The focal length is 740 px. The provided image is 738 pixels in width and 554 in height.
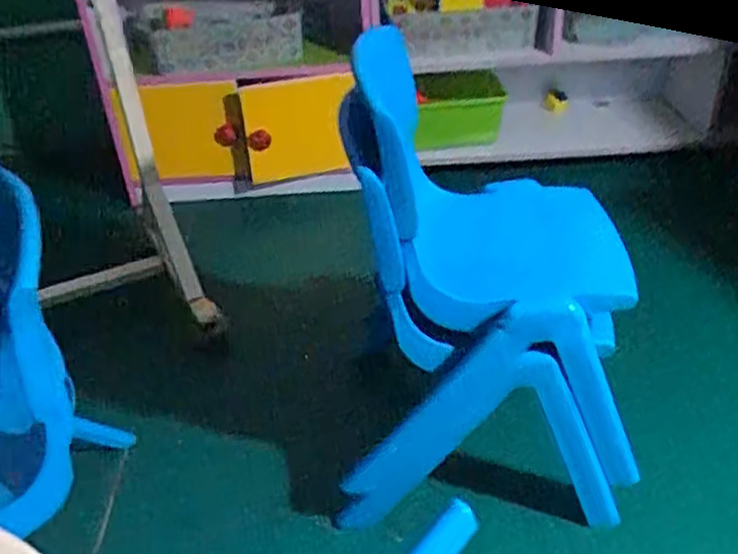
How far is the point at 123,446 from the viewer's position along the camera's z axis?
1.102m

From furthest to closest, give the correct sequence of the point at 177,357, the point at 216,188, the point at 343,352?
the point at 216,188 > the point at 177,357 > the point at 343,352

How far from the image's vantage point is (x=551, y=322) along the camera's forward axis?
0.776 meters

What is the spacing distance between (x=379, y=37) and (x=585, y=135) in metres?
1.033

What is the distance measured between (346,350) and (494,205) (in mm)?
280

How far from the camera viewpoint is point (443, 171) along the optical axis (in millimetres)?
1680

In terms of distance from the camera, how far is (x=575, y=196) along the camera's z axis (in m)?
1.020

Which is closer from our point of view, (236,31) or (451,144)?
(236,31)

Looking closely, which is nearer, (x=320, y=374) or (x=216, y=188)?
(x=320, y=374)

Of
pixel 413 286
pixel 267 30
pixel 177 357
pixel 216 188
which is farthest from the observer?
pixel 216 188

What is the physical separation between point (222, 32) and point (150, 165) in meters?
0.249

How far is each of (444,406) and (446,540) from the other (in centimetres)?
29.4

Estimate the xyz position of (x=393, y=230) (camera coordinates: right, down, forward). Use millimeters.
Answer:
(25, -47, 756)

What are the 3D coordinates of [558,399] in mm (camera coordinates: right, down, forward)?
(214, 138, 836)

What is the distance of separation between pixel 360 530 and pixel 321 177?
0.864 meters

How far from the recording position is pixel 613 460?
86.9 cm

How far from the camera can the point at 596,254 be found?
1068 mm

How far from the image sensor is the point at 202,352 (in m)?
1.208

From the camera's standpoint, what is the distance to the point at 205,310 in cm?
122.6

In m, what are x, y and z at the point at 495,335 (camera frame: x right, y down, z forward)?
(0.134, 0.062, 0.783)

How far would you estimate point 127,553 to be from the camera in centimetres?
116.2

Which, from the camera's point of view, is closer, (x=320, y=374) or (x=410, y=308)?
(x=410, y=308)

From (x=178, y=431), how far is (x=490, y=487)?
488 millimetres
